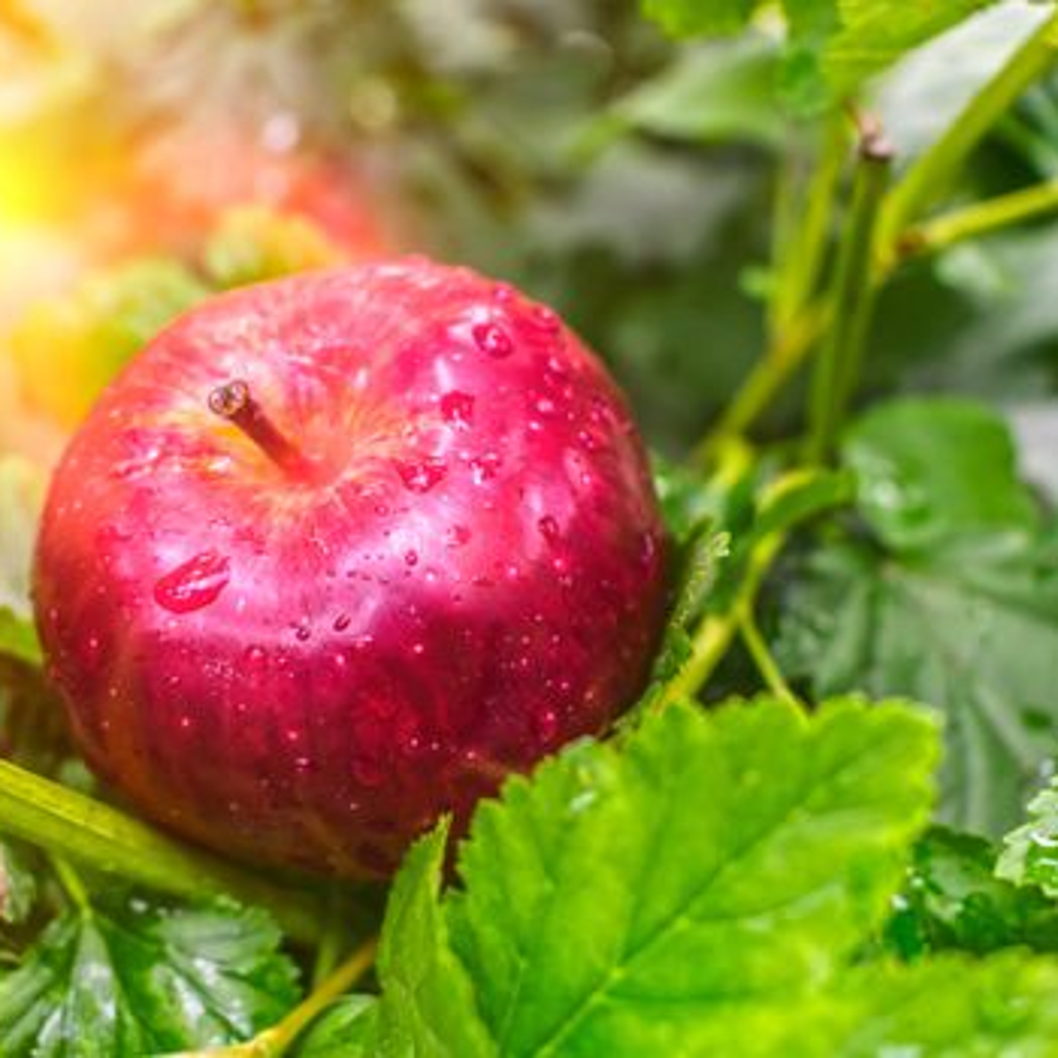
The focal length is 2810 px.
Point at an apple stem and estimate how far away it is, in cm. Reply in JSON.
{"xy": [255, 424], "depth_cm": 32.5}
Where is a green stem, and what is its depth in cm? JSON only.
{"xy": [847, 303], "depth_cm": 38.3}
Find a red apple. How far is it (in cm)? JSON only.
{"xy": [346, 560], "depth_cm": 30.8}
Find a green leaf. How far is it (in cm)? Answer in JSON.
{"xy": [968, 603], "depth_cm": 37.7}
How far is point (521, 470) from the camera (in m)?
0.315
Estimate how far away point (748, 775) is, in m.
0.270
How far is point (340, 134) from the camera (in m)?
0.500
